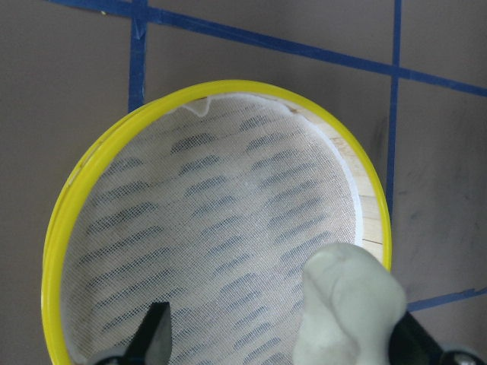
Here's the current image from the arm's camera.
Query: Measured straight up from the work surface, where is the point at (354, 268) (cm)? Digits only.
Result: 11.9
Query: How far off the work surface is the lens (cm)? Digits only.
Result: 23.8
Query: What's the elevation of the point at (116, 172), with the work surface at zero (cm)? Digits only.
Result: 1.8
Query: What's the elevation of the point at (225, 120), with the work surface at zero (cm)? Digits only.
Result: 2.3
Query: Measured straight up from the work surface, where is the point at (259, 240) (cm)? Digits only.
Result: 1.5
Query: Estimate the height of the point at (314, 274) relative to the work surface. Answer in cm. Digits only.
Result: 10.1
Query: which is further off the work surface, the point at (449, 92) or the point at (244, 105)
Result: point at (244, 105)
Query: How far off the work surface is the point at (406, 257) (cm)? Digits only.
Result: 0.0
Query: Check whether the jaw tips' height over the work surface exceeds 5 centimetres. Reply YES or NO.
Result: YES
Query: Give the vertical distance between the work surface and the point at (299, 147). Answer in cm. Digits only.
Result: 2.9
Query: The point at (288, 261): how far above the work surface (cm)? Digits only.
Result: 1.8
